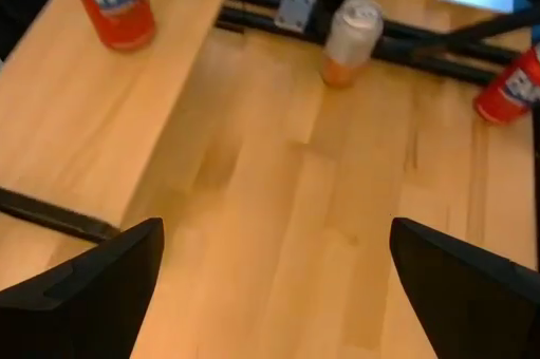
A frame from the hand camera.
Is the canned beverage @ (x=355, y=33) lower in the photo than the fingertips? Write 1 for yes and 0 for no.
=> 0
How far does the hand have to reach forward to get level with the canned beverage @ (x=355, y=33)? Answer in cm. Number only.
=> 38.5
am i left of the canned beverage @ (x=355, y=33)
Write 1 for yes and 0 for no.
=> 1
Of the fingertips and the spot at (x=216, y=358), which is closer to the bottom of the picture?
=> the spot at (x=216, y=358)
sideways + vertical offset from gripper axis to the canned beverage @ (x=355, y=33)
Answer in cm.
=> 13.7 to the right; 7.5 up
